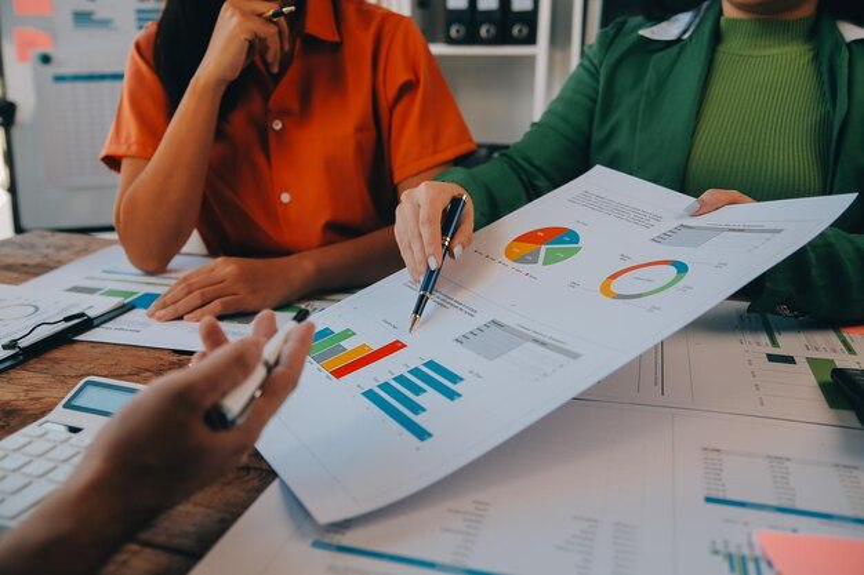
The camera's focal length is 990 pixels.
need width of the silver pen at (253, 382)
11 mm.
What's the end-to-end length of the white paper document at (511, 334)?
512 mm.
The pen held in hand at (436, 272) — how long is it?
139 mm.
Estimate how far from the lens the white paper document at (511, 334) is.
796 mm.
